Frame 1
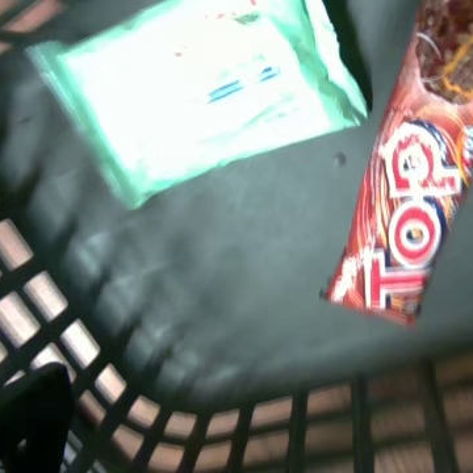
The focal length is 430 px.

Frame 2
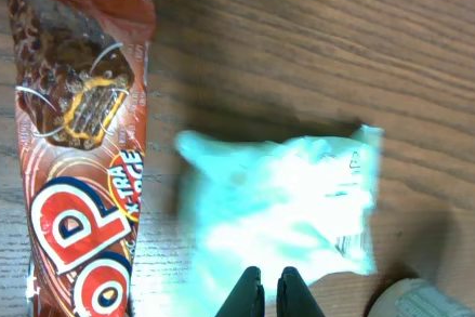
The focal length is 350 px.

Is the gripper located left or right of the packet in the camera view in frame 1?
left
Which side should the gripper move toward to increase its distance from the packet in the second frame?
right
